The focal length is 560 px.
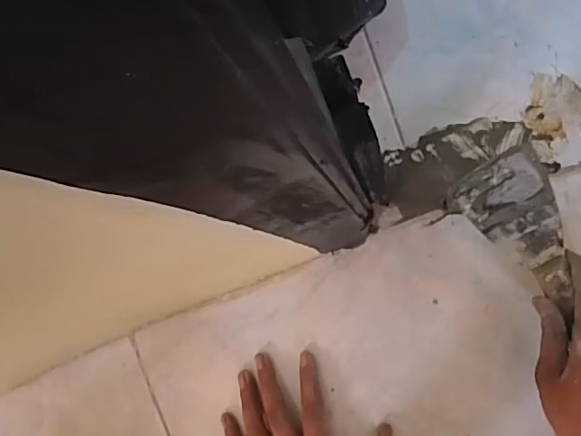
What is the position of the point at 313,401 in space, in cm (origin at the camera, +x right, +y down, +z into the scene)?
(1.8, 16.1, 47.6)

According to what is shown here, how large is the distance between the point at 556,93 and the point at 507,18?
0.285 ft

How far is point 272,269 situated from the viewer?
0.51 metres

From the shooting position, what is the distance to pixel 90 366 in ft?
1.75

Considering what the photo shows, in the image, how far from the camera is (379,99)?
19.59 inches

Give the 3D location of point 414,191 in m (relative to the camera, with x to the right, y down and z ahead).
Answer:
(0.109, -0.024, 0.486)

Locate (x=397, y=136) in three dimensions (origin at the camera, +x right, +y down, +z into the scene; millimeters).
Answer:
(93, -74, 492)

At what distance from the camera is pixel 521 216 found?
40.7 cm

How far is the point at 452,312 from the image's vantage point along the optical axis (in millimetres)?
480

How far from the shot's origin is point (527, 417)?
0.46 meters

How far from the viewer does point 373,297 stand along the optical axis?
1.620ft

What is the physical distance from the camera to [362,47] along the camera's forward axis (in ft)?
1.65

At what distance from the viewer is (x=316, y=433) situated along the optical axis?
0.47 metres
